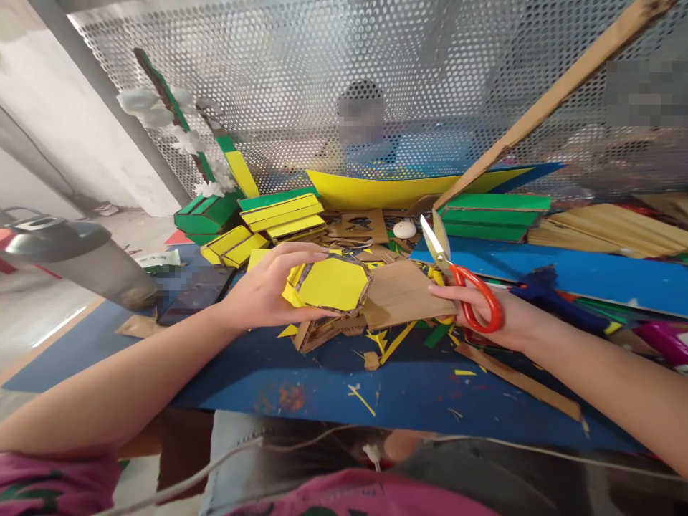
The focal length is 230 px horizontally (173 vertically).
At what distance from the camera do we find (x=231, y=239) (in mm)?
450

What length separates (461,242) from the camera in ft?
1.669

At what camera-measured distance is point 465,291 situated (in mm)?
271

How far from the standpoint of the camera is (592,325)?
1.059 ft

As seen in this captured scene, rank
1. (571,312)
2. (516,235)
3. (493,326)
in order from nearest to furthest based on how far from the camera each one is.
(493,326) < (571,312) < (516,235)

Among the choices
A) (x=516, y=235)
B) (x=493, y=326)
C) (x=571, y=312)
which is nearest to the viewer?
(x=493, y=326)

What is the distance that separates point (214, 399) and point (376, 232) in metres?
0.475

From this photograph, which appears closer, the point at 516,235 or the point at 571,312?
the point at 571,312

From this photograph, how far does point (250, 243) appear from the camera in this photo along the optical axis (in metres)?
0.470

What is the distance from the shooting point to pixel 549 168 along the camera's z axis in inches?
15.91

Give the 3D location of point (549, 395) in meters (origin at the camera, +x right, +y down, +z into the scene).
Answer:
(0.219, 0.197, 0.262)

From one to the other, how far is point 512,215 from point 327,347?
0.438m

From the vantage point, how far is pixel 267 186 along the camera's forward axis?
74.3cm

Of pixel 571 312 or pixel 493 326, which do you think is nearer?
pixel 493 326

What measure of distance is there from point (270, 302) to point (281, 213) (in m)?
0.310

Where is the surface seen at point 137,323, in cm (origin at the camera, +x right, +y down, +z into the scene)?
(-33.2, 13.9, 33.5)

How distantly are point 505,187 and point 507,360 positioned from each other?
17.07 inches

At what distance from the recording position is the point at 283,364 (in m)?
0.289

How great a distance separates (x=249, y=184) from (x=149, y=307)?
392 millimetres

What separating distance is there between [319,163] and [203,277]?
2.186 feet

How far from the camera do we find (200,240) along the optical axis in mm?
485

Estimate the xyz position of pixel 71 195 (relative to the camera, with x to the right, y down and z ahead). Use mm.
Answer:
(-3343, -1016, 2488)
